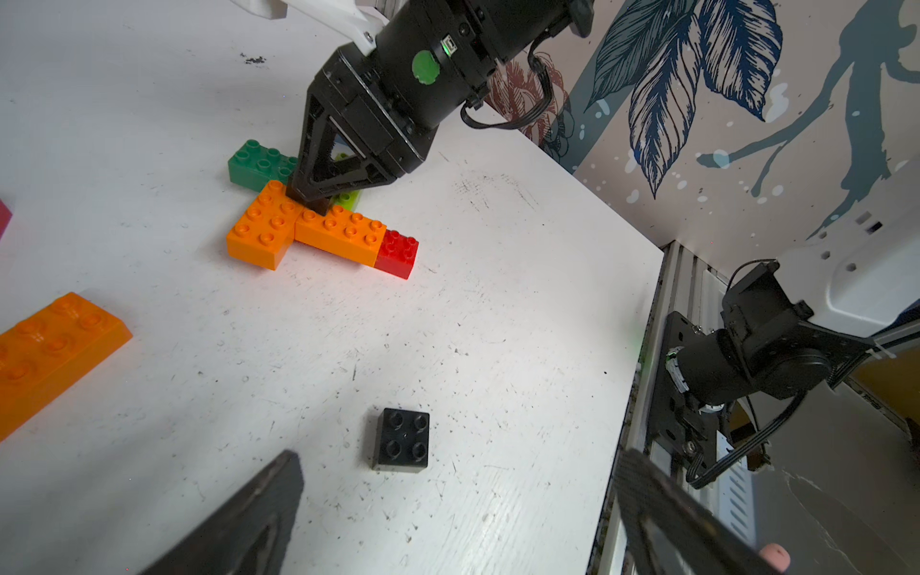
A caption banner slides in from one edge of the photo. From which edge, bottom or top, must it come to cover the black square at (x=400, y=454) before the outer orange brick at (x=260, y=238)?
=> Bottom
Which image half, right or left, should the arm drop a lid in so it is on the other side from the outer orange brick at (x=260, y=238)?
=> Right
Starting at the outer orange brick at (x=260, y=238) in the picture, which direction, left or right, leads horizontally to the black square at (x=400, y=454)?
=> Right
